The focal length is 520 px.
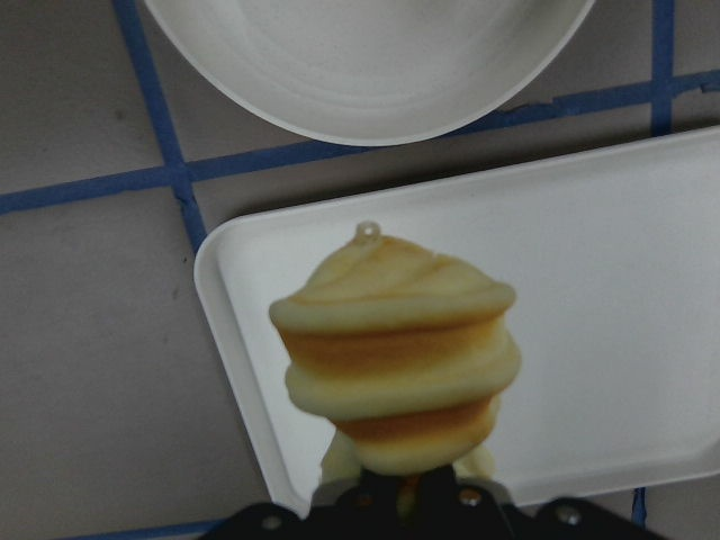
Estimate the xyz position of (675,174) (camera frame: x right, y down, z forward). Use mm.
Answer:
(157, -48, 262)

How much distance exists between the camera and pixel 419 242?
27.6cm

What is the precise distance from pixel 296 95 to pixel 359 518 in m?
0.185

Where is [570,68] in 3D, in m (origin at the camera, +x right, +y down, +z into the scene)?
(0.097, -0.094, 0.244)

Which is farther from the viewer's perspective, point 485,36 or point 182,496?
point 182,496

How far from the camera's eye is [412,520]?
0.404 ft

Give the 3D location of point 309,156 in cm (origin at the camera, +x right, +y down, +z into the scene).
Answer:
(-2.6, -5.6, 26.0)

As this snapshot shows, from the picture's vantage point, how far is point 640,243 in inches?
10.88

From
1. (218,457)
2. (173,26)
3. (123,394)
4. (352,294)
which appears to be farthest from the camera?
(218,457)

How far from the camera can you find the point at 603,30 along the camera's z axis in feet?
0.780

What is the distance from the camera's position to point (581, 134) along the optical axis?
256 millimetres

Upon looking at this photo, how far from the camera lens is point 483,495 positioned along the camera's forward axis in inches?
4.51

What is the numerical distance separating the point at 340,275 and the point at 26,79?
0.709 ft

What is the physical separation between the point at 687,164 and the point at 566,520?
0.224 m

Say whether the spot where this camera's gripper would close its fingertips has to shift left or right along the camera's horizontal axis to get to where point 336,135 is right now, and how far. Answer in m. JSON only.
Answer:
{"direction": "left", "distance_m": 0.023}

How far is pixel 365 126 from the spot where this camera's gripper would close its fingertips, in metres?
0.144

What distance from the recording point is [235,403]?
31.8 centimetres

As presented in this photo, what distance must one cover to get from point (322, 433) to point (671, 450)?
8.73 inches

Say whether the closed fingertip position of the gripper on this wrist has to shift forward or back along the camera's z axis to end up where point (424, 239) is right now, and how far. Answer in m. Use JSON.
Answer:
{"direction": "forward", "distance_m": 0.115}

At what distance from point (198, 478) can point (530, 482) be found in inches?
8.53

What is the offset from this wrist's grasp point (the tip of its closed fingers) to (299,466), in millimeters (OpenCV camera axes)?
(-52, 68, 176)

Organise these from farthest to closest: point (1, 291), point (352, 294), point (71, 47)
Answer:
point (1, 291) → point (71, 47) → point (352, 294)

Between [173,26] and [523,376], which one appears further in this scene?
[523,376]

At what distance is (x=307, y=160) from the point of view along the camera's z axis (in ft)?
0.854

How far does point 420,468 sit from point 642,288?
22.2 centimetres

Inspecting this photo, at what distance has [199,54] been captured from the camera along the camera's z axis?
0.219 meters

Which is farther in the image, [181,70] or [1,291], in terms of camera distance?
[1,291]
